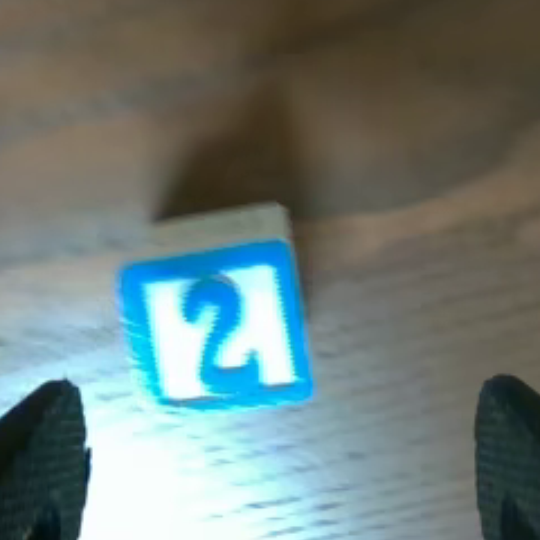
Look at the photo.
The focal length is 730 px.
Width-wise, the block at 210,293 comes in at 0.03 meters.
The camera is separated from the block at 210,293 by 0.12 meters.
